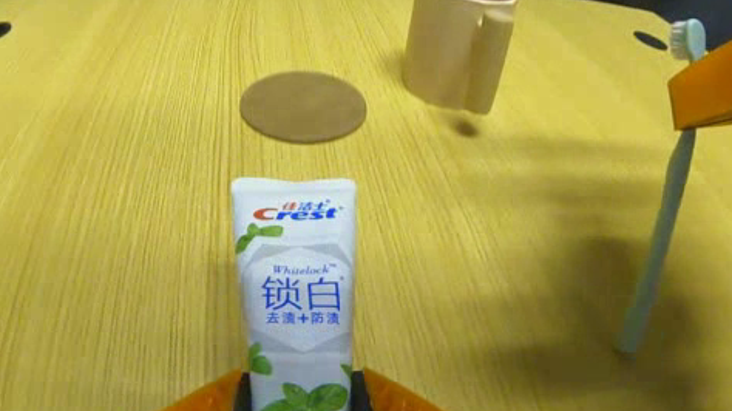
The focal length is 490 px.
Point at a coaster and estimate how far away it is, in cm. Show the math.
Location: (305, 107)
Edges: (241, 107), (365, 107)
Apparent span = 365 - 241 = 124 px
Actual span ≈ 8.2 cm
Depth = focal length · actual span / apparent span = 490 · 8.2 / 124 = 32.4 cm
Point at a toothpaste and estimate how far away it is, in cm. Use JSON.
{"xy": [291, 215], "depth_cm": 14.3}
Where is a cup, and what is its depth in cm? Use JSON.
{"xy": [462, 3], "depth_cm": 27.7}
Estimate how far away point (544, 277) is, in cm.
22.5
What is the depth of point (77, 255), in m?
0.22
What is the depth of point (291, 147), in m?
0.29
